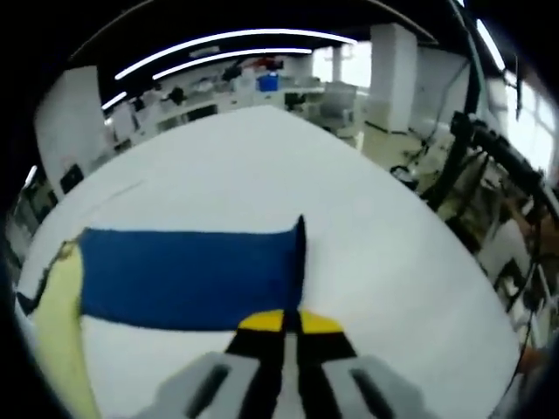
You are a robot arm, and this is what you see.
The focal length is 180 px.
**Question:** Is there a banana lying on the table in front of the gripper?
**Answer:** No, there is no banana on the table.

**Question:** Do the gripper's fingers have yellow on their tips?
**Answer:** Yes, the tips of the gripper's fingers are yellow.

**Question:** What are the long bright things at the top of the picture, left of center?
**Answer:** Ceiling lights

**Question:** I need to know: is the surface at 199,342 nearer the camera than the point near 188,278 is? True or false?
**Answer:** True.

